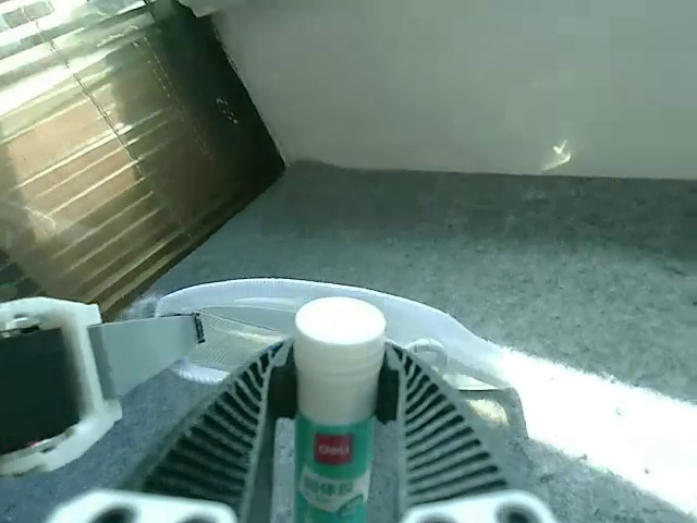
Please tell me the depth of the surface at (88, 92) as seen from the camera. Around 62.2 cm.
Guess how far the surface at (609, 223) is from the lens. Maybe 42.4 cm.
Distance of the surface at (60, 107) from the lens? Somewhere near 60.2 cm.
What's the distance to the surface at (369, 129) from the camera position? That's 62.6 cm.
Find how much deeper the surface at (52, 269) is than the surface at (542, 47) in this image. Looks like 18.6 cm.
